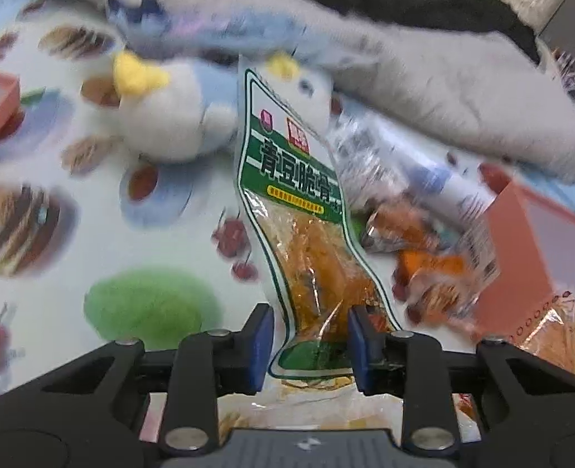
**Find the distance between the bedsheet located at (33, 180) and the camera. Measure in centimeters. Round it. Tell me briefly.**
Seen from the camera, the bedsheet located at (33, 180) lies at a depth of 33 centimeters.

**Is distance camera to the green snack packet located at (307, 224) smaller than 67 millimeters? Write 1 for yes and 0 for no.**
0

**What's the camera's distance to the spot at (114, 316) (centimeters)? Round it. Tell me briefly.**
The range from the camera to the spot at (114, 316) is 29 centimeters.

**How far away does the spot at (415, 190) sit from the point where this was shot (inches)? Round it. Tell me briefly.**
The depth of the spot at (415, 190) is 19 inches.

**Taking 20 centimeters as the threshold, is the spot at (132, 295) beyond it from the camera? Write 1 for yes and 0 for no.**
1

